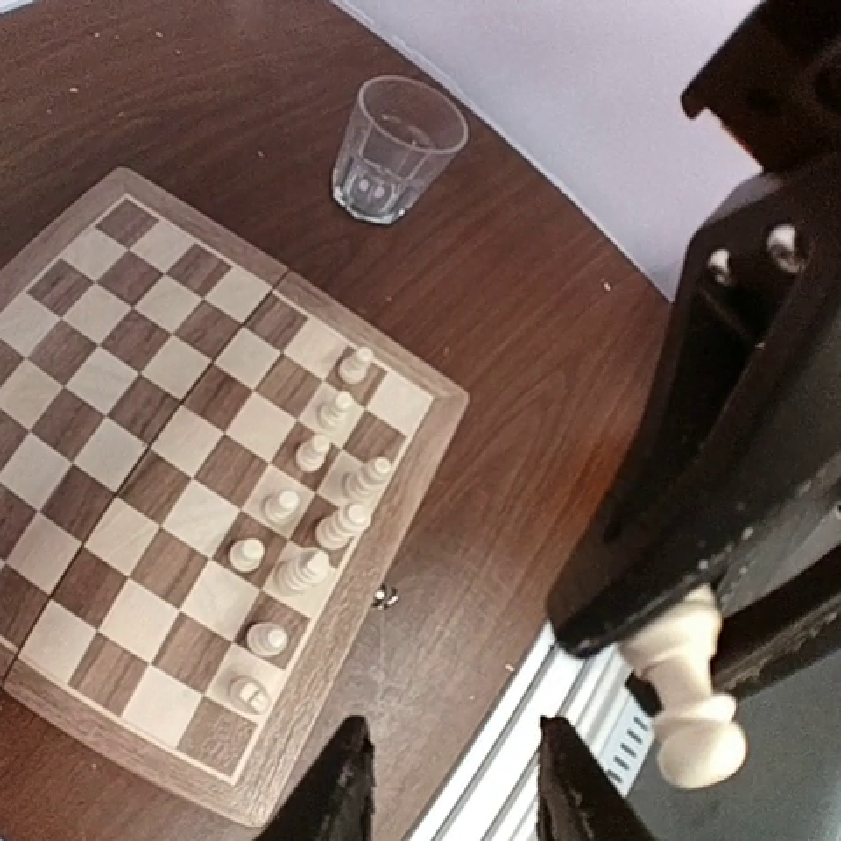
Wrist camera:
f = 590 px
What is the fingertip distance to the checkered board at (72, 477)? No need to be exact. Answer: Roughly 25 cm.
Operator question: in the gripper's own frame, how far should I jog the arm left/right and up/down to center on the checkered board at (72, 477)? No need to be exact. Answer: Left 19 cm, then down 4 cm.
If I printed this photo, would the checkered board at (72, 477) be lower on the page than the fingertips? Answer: No.
